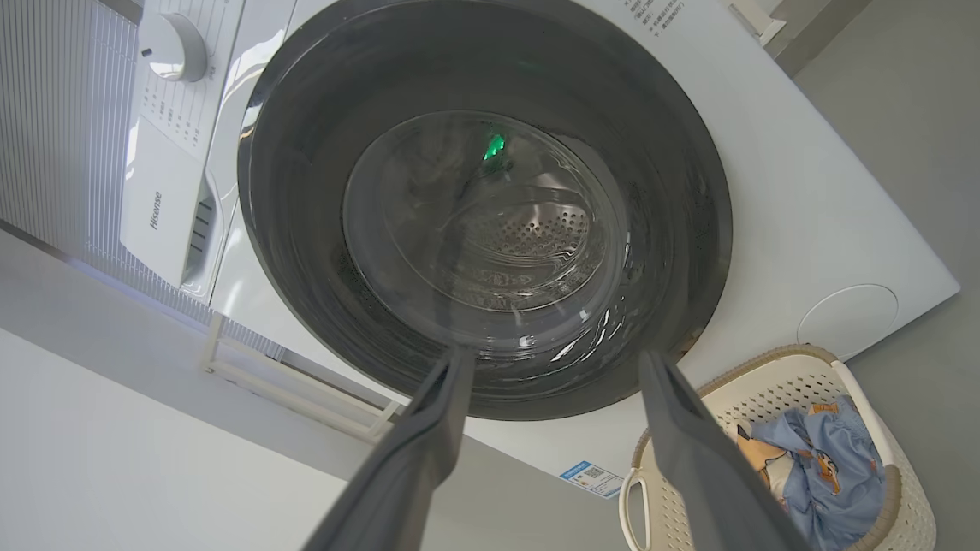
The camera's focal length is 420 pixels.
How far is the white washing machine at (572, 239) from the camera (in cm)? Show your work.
Physical size ≈ 86.6 cm
Edge pixels: (122, 239), (921, 239)
Size in the image = 921 - 122 = 799 px
Distance = focal length × physical size / size in the image = 420 × 86.6 / 799 = 45.5 cm
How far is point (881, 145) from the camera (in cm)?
65.8
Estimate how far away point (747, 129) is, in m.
0.352
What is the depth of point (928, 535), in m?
0.329
